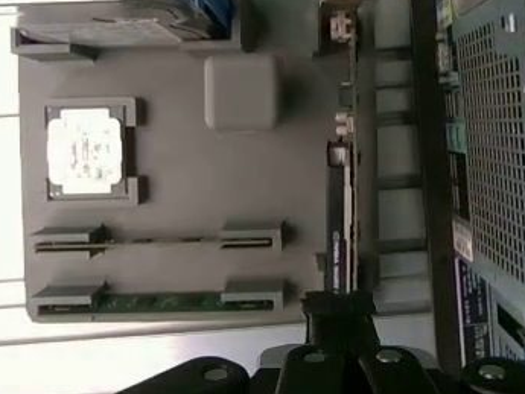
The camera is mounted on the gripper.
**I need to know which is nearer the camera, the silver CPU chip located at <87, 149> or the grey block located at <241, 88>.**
the grey block

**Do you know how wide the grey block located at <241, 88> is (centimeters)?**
2.9 centimeters

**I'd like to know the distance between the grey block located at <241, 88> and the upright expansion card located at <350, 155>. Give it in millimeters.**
85 millimeters

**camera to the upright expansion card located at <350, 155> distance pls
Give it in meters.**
0.293 meters

